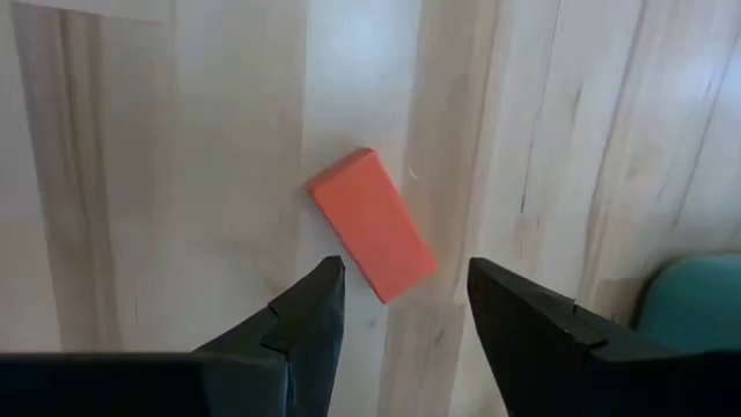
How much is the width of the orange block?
29 mm
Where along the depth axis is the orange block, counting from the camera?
147 mm
